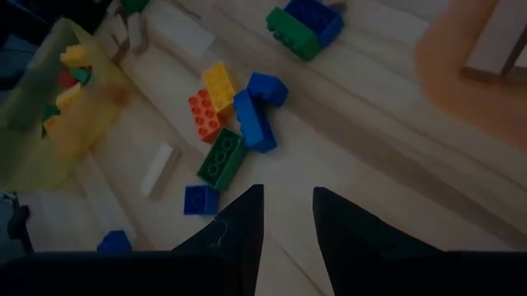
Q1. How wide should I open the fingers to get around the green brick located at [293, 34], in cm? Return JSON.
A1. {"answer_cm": 2.7}

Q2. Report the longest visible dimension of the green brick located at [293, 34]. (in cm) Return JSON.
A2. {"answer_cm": 7.0}

